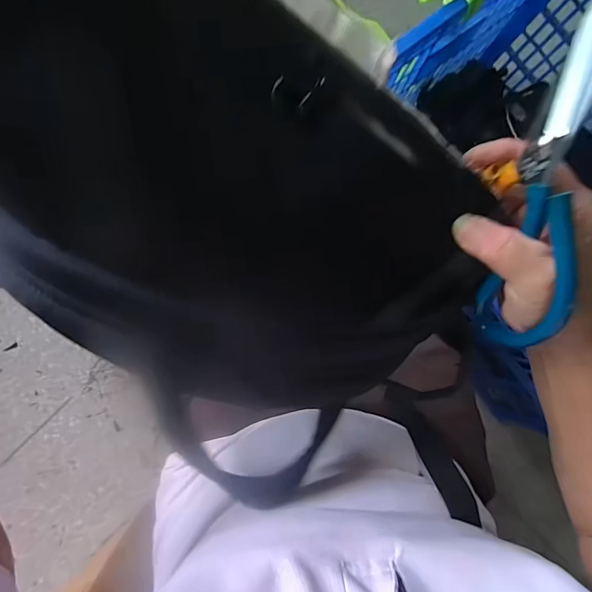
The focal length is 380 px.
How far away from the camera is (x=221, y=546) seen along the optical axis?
0.796ft

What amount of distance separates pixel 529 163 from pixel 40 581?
128.3 centimetres

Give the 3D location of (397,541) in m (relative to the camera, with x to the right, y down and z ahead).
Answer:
(0.065, 0.157, 0.248)

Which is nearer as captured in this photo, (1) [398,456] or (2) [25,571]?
(1) [398,456]

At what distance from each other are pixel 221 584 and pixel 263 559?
0.087 feet

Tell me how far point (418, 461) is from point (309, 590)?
0.186 m

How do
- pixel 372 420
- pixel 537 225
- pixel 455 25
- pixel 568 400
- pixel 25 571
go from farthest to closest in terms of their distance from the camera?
pixel 25 571, pixel 455 25, pixel 372 420, pixel 568 400, pixel 537 225

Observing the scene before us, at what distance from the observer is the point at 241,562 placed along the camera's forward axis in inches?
8.85

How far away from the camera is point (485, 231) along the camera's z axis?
211mm

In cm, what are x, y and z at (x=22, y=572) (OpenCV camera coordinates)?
(-65.1, 65.9, 92.7)

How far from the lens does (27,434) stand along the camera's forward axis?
3.169 ft

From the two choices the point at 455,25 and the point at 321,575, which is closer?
the point at 321,575

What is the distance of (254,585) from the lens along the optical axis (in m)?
0.211

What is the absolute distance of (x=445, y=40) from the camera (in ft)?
2.377

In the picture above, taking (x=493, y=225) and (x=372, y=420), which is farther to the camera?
(x=372, y=420)

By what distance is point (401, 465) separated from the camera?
1.194 feet

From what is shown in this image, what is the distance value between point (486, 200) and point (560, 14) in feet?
3.200

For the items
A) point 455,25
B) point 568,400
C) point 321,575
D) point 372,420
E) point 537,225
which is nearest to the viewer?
point 537,225

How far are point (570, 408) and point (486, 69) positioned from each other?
1.072 m

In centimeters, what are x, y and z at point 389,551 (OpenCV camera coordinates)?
(5.9, 16.0, 24.2)

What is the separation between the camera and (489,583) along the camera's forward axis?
0.223 metres

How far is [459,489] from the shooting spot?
12.79 inches

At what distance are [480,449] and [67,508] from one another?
38.36 inches
